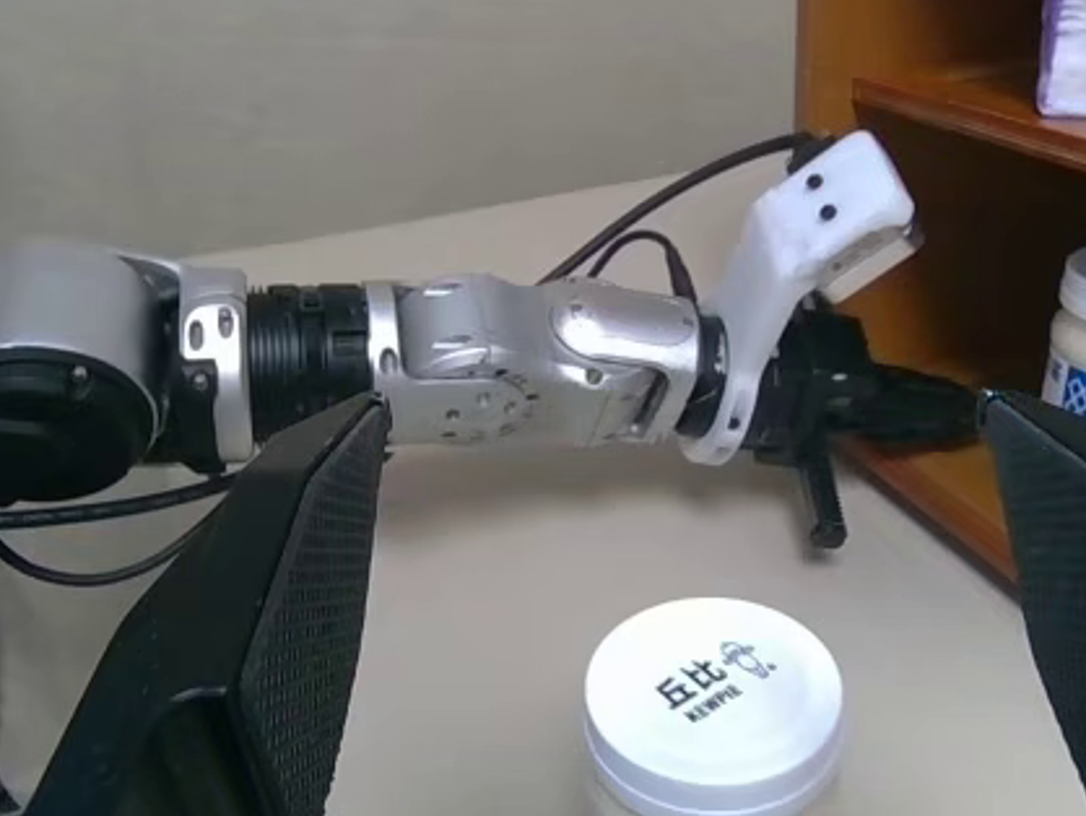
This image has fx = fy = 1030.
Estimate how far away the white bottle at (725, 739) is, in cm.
21.7
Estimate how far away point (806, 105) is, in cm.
41.0
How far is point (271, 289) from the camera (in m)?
0.337
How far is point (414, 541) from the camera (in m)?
0.431
